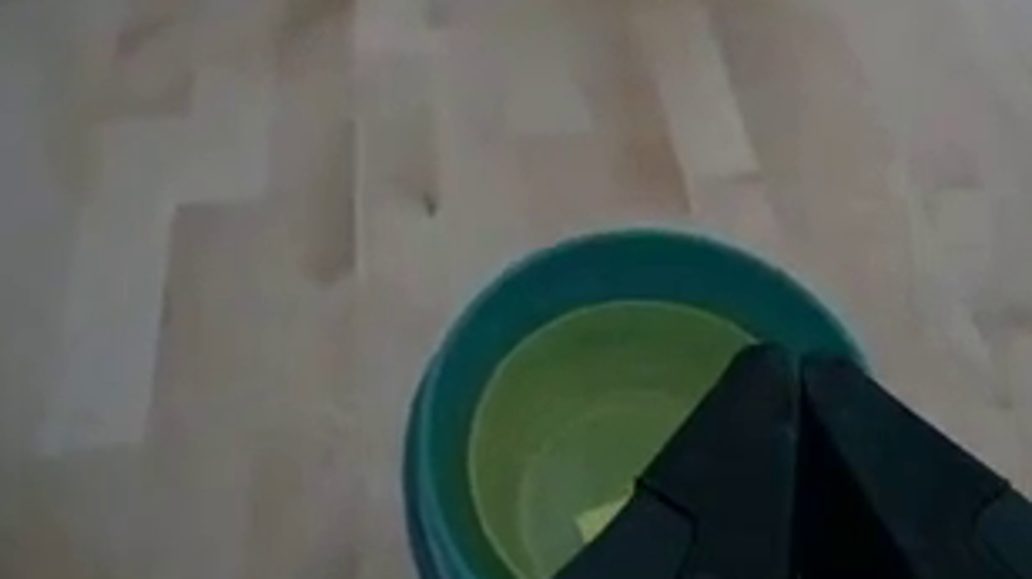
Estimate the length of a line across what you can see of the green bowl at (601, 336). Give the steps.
True span ≈ 14.2 cm
Opposite edges: (409, 511), (758, 261)
Span in pixels = √((758 − 409)² + (511 − 261)²) = 429 px
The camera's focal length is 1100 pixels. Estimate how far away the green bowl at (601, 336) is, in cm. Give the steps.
Depth = focal length × true span / span in pixels = 1100 × 14.2 / 429 = 36.4 cm
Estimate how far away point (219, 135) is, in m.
0.58
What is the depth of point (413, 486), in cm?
31.6
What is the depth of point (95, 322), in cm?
49.2
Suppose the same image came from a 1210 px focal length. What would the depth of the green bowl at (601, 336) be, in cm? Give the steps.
Depth = focal length × true span / span in pixels = 1210 × 14.2 / 429 = 40.1 cm
